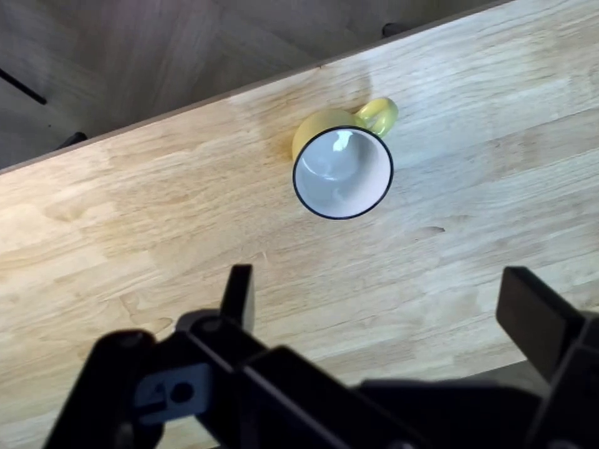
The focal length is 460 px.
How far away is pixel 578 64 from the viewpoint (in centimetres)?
49.4

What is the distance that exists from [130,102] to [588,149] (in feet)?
3.278

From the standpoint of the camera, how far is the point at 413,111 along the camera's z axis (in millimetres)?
502

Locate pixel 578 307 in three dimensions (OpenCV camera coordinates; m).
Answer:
(0.401, 0.120, 0.665)

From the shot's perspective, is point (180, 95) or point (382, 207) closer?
point (382, 207)

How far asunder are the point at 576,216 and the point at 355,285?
0.292m

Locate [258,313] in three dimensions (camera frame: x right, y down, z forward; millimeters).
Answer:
(-55, 120, 615)

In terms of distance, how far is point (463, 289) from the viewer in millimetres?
628

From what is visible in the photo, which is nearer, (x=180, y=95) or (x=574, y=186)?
(x=574, y=186)

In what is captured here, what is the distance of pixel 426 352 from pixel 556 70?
0.409 metres

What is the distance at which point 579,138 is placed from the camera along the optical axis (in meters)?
0.536

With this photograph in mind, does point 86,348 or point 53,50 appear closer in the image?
point 86,348

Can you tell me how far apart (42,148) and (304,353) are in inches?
36.69

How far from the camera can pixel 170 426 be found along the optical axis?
70.8 centimetres

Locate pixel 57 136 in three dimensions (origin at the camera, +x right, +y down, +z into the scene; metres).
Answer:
(-0.620, -0.226, 1.167)

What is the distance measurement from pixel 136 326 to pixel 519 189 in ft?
1.700

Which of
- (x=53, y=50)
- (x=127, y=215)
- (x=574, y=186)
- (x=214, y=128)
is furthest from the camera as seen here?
(x=53, y=50)

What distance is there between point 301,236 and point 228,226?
0.090m

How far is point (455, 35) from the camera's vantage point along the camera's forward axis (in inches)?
18.41

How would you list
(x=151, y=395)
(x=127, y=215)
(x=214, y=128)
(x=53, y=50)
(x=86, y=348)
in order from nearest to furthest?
(x=151, y=395), (x=214, y=128), (x=127, y=215), (x=86, y=348), (x=53, y=50)

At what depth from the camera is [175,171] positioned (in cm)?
50.8

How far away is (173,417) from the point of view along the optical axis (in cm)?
11.5

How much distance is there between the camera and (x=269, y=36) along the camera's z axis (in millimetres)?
1109
